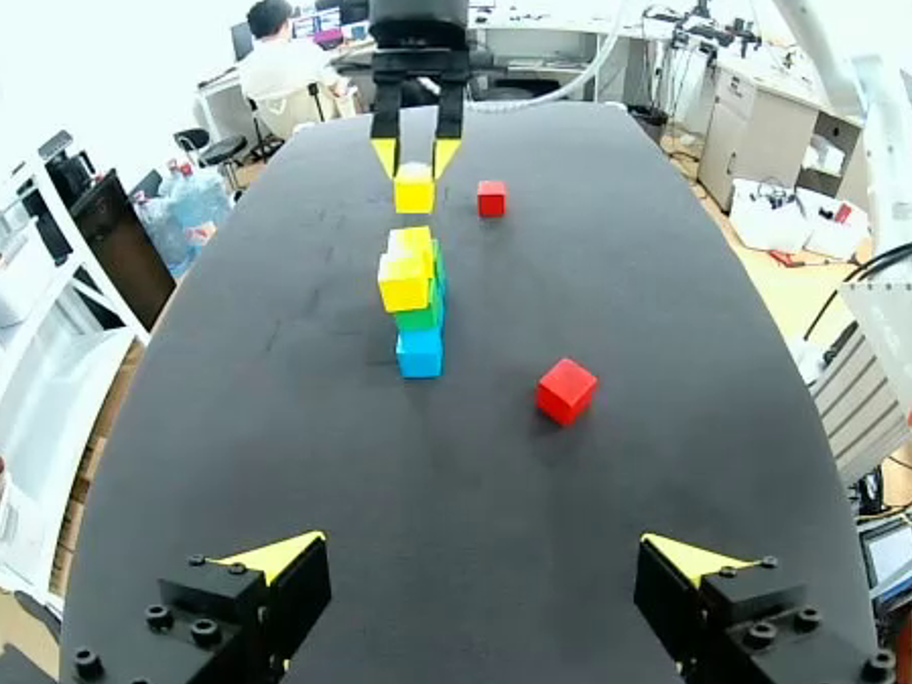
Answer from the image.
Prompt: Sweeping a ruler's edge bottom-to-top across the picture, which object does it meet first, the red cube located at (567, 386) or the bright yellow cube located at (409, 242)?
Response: The red cube

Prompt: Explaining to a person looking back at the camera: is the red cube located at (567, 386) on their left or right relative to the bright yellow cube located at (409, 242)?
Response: Left

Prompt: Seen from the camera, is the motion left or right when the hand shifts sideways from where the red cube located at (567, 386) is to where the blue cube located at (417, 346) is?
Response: Left

